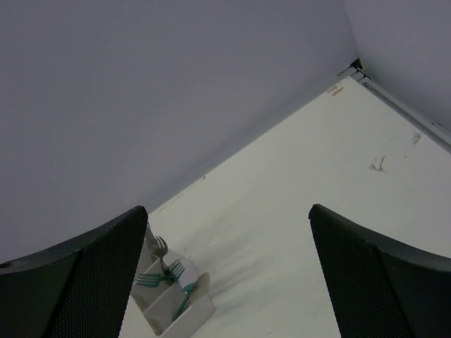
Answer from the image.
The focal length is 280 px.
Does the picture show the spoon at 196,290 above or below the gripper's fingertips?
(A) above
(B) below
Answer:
B
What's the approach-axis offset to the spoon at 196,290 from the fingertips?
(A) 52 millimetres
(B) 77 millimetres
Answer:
A
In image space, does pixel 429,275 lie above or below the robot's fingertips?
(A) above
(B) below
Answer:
B
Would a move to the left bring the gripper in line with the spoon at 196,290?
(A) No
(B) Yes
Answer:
B
